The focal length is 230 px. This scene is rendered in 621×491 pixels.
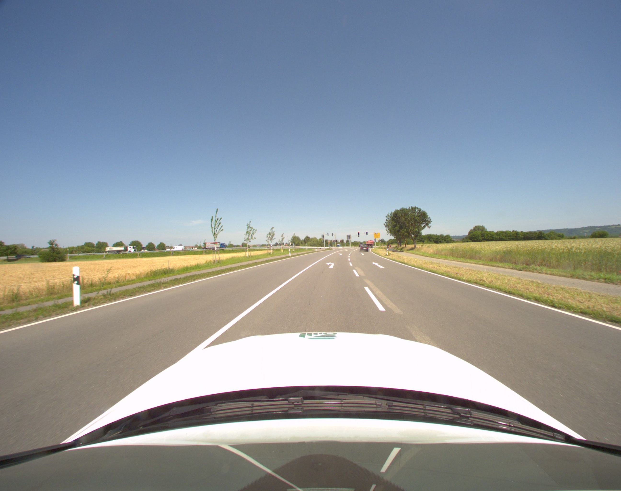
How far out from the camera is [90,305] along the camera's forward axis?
6107 mm

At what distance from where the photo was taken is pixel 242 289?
27.0 ft

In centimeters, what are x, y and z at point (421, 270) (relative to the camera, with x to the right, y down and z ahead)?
(620, 152, 1348)

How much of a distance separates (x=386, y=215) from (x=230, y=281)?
243 feet

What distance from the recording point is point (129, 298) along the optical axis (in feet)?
22.6

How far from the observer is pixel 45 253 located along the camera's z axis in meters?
61.4

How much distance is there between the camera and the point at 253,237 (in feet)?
122

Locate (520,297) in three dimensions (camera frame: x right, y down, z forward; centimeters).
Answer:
(592, 150, 668)

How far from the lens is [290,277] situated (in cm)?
1093

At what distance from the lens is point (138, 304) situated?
20.2 ft

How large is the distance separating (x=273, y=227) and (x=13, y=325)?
1670 inches

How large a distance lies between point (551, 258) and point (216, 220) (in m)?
28.6

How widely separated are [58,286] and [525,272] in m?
24.4

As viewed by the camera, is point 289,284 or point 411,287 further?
point 289,284

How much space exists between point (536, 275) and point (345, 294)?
10740 millimetres

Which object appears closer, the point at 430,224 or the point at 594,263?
the point at 594,263

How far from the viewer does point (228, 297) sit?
22.5ft

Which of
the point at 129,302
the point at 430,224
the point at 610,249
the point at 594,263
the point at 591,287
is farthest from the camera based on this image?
the point at 430,224

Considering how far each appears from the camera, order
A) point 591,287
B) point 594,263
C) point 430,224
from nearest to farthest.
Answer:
1. point 591,287
2. point 594,263
3. point 430,224

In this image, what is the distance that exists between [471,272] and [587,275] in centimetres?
432

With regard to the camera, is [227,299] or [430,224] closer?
[227,299]

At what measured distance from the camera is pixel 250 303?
6268 millimetres

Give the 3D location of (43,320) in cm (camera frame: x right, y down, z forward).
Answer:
(-569, 157, 486)
